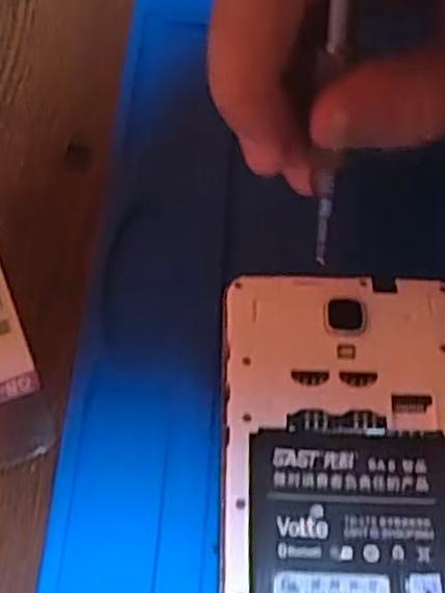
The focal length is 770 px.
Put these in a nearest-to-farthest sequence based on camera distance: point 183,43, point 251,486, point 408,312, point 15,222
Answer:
point 251,486, point 408,312, point 15,222, point 183,43

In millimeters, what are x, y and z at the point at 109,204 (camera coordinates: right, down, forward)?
(-37, -31, 256)

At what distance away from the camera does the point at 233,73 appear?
0.169m

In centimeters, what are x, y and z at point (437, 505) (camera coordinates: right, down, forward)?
(5.8, 5.6, 21.1)

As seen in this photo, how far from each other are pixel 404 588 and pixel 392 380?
0.054m

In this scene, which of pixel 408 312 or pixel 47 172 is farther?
pixel 47 172

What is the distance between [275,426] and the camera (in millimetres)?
216

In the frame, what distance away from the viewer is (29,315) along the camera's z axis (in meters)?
0.240

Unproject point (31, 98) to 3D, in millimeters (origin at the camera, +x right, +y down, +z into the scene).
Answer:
(-69, -72, 276)

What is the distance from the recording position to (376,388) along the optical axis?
0.726 feet

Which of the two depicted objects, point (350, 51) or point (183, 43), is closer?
point (350, 51)

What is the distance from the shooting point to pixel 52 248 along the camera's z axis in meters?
0.250

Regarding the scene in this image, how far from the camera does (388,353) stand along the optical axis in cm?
22.5

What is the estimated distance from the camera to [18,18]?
294mm

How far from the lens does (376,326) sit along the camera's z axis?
0.228m

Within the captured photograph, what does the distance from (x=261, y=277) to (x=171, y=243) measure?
0.108ft

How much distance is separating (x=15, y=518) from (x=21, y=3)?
0.195 meters

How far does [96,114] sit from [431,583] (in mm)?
184

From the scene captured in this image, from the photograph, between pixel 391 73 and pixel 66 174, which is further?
pixel 66 174

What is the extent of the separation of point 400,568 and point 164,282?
10.6 cm

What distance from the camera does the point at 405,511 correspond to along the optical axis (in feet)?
0.691

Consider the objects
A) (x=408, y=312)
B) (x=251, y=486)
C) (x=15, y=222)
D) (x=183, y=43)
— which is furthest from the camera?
(x=183, y=43)
